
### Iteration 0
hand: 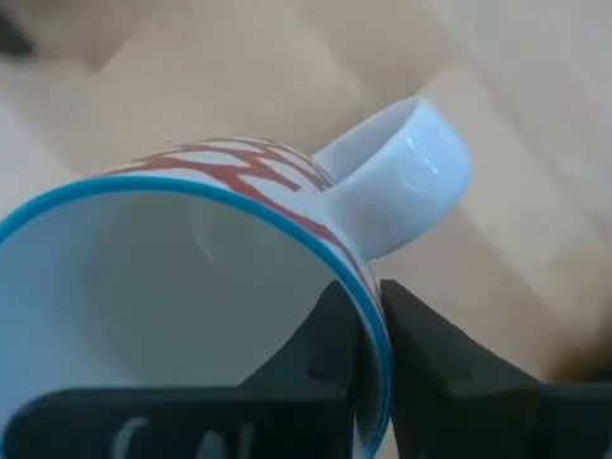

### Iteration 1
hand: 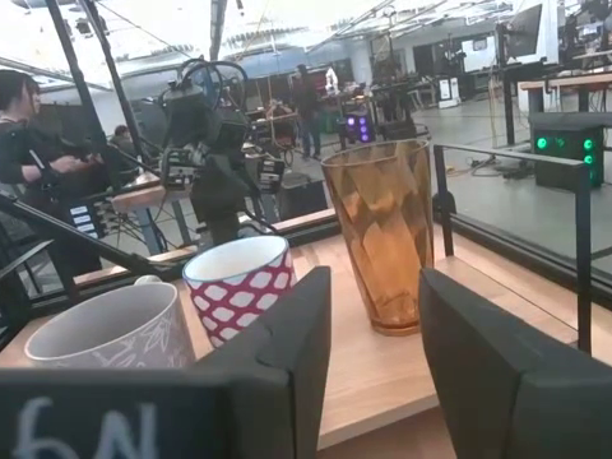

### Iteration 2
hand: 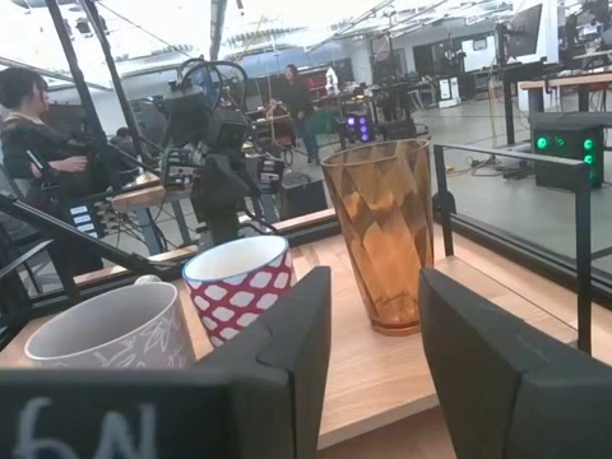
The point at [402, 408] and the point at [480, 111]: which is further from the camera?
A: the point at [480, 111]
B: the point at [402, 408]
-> A
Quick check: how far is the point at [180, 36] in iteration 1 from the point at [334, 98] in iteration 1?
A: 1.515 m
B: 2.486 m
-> A
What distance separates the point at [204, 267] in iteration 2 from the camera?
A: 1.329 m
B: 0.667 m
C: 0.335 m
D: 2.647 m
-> C
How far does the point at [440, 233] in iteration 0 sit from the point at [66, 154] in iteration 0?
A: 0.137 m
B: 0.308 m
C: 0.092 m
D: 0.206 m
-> D
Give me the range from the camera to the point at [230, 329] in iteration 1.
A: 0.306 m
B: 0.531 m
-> A
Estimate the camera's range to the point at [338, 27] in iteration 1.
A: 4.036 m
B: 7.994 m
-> A
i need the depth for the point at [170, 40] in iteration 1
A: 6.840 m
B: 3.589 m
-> B
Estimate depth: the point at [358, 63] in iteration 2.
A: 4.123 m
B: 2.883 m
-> A
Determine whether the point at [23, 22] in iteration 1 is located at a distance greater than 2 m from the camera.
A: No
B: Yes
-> B
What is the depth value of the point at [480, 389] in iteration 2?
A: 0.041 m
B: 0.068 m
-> B
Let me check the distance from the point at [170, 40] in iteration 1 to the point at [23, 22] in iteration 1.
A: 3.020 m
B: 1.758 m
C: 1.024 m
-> C
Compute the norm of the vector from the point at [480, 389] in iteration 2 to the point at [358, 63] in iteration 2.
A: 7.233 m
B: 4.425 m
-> B
